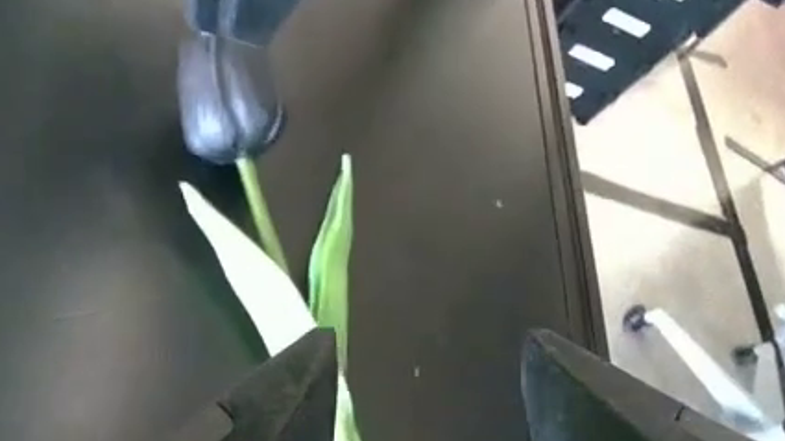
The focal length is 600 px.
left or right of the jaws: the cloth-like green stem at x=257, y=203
Left.
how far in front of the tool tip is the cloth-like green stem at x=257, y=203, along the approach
9 cm.
